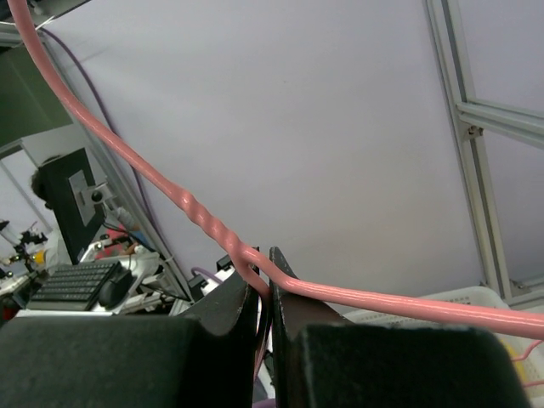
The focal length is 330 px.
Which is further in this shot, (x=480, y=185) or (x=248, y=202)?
(x=248, y=202)

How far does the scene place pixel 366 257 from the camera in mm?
837

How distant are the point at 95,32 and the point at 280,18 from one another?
0.378m

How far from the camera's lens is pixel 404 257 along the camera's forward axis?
830 mm

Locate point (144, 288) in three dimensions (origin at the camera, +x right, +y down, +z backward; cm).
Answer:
(-35.1, 22.4, -90.9)

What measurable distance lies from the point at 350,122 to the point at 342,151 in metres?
0.064

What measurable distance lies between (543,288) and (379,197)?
0.403 meters

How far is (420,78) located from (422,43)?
0.064 meters

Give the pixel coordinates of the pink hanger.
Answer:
[399, 302]

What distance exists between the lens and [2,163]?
9.393 feet

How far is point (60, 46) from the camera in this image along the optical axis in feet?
2.250

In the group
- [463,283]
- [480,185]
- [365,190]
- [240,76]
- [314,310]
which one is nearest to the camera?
[314,310]

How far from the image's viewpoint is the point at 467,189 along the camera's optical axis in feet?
2.119

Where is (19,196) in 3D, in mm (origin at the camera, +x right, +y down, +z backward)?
(-2325, -94, -3026)

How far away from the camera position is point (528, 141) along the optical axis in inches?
16.20

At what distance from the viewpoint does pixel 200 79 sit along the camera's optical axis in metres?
0.697

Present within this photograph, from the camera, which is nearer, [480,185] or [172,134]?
[480,185]

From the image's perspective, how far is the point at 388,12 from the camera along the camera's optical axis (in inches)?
24.69
